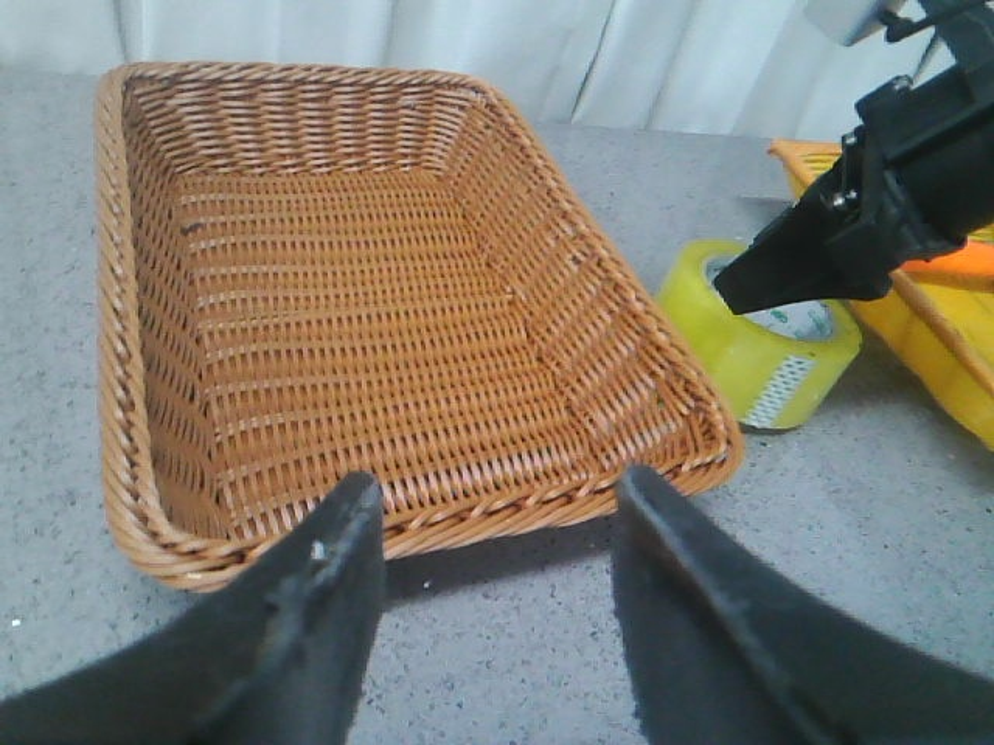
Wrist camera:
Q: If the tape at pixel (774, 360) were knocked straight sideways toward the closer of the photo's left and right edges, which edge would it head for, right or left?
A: right
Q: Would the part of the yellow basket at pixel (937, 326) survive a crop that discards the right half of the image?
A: no
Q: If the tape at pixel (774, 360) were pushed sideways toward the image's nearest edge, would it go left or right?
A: right
